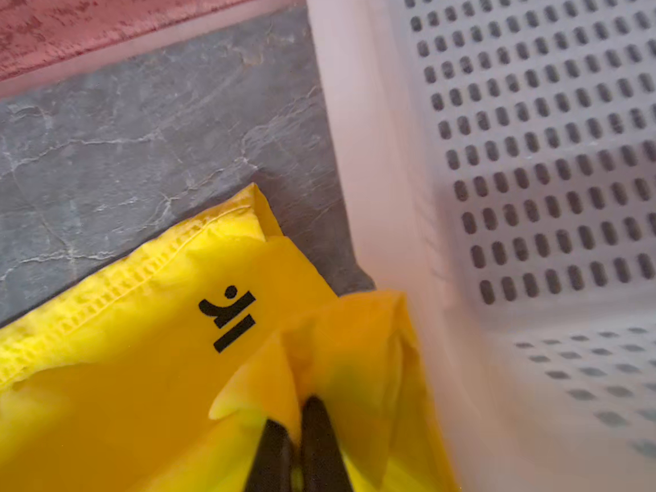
(1) are the fingers sitting to the left of the bright yellow fabric shorts @ (79, 441)?
Solution: no
(2) Should the white perforated basket @ (580, 40) be moved right or left so that it lands in the horizontal middle of the photo?
Solution: left
(3) The white perforated basket @ (580, 40) remains still. In the picture, must the bright yellow fabric shorts @ (79, 441) travel down or up to get to it?
Solution: up
